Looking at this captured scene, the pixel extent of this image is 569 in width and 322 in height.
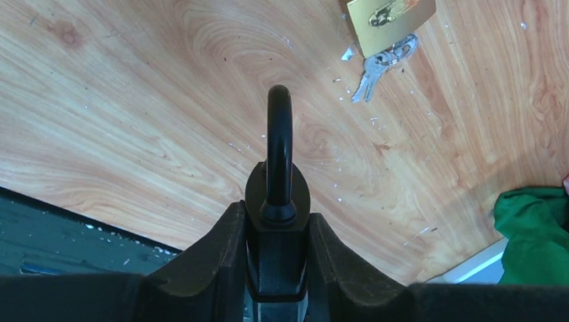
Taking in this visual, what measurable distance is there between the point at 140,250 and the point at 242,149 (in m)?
0.138

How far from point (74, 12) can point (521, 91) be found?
1.263ft

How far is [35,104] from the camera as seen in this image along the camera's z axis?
20.6 cm

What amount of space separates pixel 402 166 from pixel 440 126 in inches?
2.10

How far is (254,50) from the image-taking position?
0.233m

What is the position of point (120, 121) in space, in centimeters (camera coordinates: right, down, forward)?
(-10.5, -2.5, 23.3)

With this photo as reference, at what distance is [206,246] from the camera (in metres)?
0.099

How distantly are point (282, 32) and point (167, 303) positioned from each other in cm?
21.3

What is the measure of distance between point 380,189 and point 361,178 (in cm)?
4.0

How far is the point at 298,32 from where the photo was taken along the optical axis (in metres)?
0.235

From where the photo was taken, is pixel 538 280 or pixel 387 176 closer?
pixel 387 176

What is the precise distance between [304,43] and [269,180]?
0.150m

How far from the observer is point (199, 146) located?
0.268m

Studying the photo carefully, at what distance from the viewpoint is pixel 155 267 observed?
34.9 cm

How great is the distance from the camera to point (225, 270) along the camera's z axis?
83mm

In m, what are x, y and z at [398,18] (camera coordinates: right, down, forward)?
(0.072, -0.091, 0.234)

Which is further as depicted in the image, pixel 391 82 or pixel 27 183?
pixel 391 82

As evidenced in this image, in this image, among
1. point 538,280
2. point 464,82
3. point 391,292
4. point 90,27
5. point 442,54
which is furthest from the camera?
point 538,280

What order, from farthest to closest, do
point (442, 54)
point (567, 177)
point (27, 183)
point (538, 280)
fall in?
1. point (567, 177)
2. point (538, 280)
3. point (442, 54)
4. point (27, 183)

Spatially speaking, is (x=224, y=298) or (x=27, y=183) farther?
(x=27, y=183)

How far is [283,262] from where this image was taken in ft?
0.415

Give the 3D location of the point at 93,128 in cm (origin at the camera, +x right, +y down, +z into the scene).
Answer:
(-12.2, -2.1, 22.9)

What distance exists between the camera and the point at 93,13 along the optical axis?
18.7 centimetres
